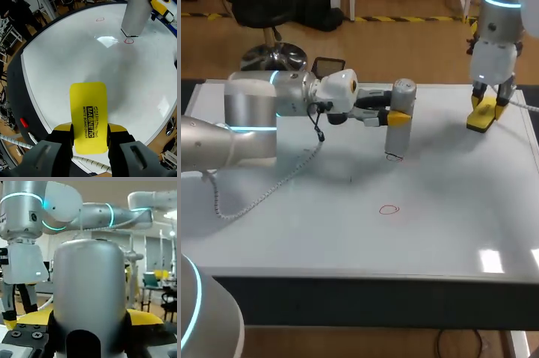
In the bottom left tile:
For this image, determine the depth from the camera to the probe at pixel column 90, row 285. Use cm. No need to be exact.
Close to 8 cm.
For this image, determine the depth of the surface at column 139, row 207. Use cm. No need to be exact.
Close to 54 cm.
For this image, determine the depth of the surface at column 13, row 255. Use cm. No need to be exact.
Close to 25 cm.
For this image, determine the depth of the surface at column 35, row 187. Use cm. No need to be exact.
Close to 26 cm.
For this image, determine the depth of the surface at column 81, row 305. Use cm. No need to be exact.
Close to 8 cm.
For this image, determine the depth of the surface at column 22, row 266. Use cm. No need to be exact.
Close to 26 cm.
